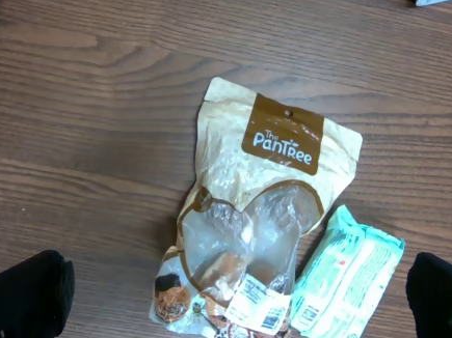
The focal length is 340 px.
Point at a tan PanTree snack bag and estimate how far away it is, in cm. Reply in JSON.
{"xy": [277, 155], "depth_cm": 28.6}
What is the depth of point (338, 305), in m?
0.30
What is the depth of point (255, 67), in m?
0.32
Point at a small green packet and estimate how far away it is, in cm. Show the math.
Location: (349, 270)
Edges: (309, 262), (379, 300)
Size in pixels = sqrt((379 - 309)^2 + (300 - 262)^2) = 80 px
True size: about 7.4 cm
Depth = focal length * true size / size in pixels = 340 * 7.4 / 80 = 31.4 cm
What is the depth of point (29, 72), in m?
0.30
